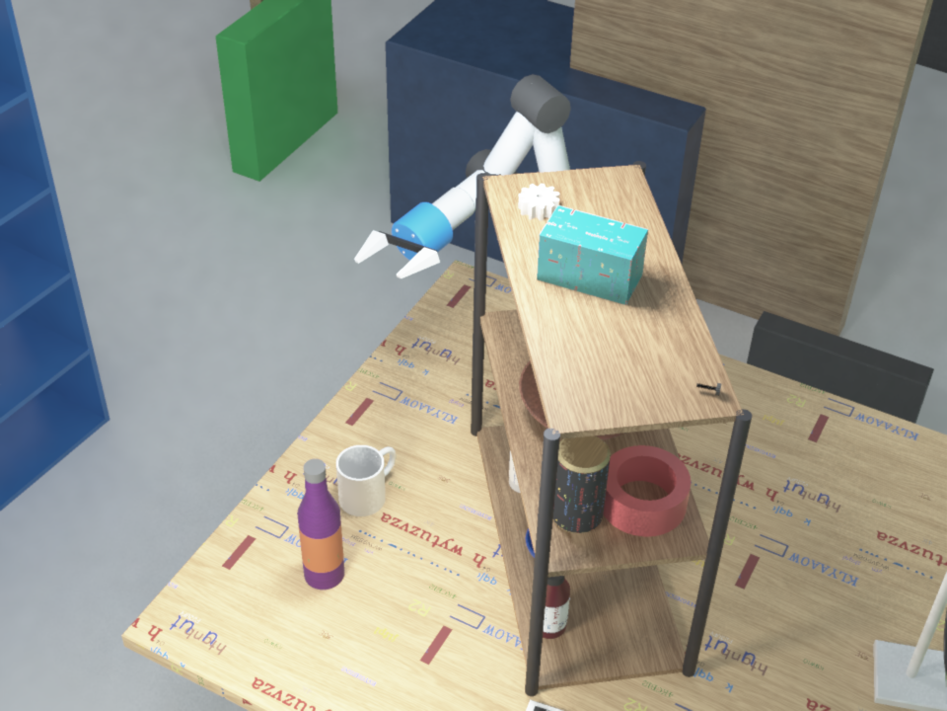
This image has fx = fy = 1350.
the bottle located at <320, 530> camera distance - 1.87 meters
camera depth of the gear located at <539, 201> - 1.78 meters
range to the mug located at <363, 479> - 2.01 meters
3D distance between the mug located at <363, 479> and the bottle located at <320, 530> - 0.16 meters
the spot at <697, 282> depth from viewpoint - 3.73 meters
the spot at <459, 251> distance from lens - 3.91 meters
